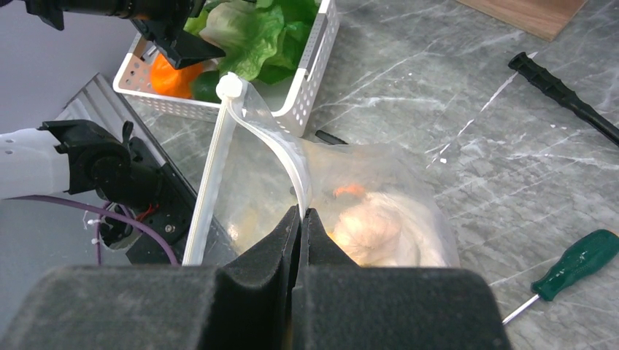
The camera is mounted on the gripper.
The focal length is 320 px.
- How far off is pixel (405, 71) from whoever took this picture? Tell me briefly.
- 42.1 centimeters from the camera.
- How far off is pixel (474, 46) from whoever took this picture? Tell me briefly.
- 40.4 centimeters from the camera.
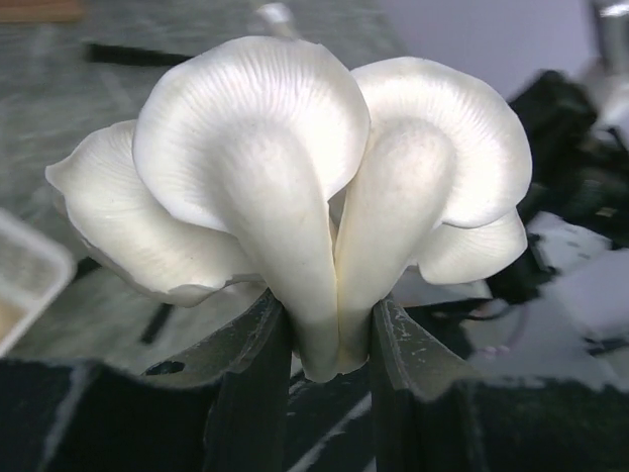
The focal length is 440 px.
- How far off is pixel (369, 452) from whoever took this picture? Tell me briefly.
- 46.3 centimeters from the camera.
- How far off is pixel (582, 280) from whoever took this picture? Tell me briefly.
- 80.5 centimeters from the camera.
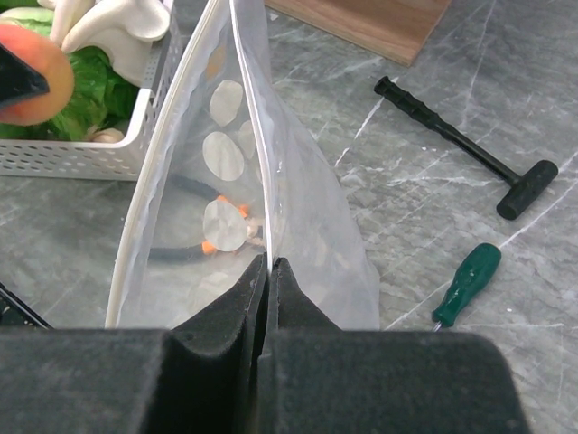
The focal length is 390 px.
- How far off is pixel (294, 37) from whoever took this picture? Tell me briefly.
- 48.4 centimeters from the camera.
- How far off is pixel (13, 271) from whoever took this picture? Tell me briefly.
- 38.3 centimeters from the camera.
